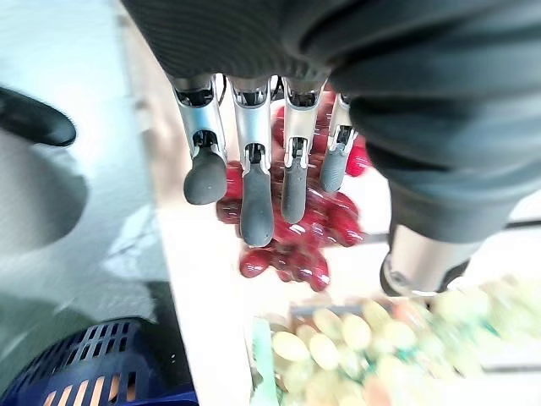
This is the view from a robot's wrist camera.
Euclidean pixel (378,293)–pixel (437,244) (inches): 8
depth reading for pixel (264,133) (inches): 5
camera depth of pixel (245,121) (inches): 5
estimated 3D distance, pixel (245,121) to pixel (96,228) (inches): 22
pixel (378,293) depth (from camera) (inches): 10
